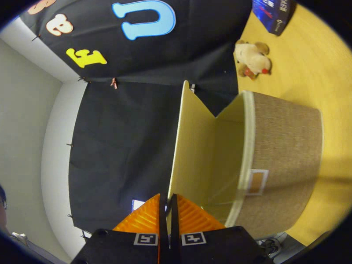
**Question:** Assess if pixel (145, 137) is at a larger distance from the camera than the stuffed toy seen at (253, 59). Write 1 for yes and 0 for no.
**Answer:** 1

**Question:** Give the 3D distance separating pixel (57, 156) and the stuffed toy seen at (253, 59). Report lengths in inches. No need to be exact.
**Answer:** 88 in.

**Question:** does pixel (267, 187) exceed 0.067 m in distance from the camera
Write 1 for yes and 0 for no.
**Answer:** 1

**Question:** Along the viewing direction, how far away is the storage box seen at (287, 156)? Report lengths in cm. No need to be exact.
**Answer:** 15 cm.

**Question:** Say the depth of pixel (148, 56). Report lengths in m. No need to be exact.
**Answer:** 0.89 m.

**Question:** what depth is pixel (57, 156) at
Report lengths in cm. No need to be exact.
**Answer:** 145 cm.

